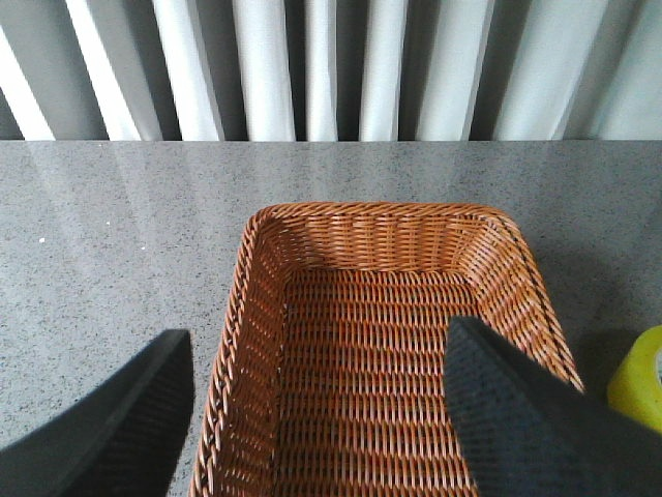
Depth reading at point (235, 297)? Round it. Say it as you would aloud.
Thirty-nine centimetres.

Let me know the depth of point (597, 346). Round it. Say it as you would aloud.
Forty-four centimetres.

Point (193, 101) from point (509, 211), distance? Round it. Say it as you would aloud.
Forty-one centimetres.

how far point (290, 186) from point (235, 297)
Round it. Say it as you would aloud.
Twenty-four centimetres.

